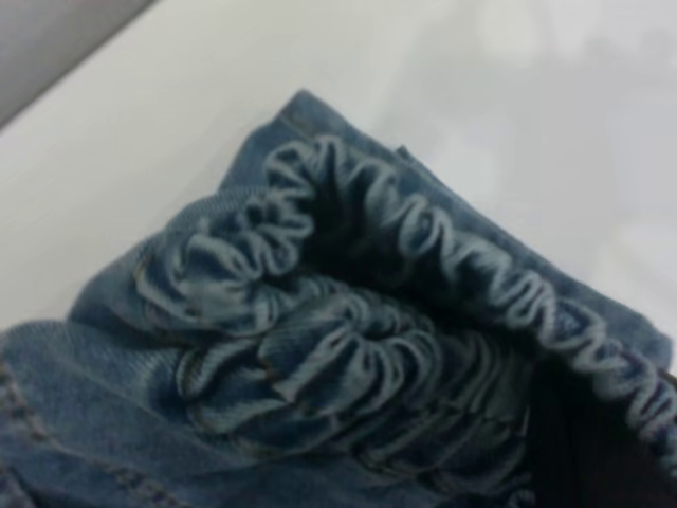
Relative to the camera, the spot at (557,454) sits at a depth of ninety-five millimetres.
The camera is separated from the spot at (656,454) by ninety-four millimetres.
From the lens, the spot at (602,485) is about eighty-six millimetres away.
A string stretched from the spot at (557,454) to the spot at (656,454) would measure fourteen millimetres.
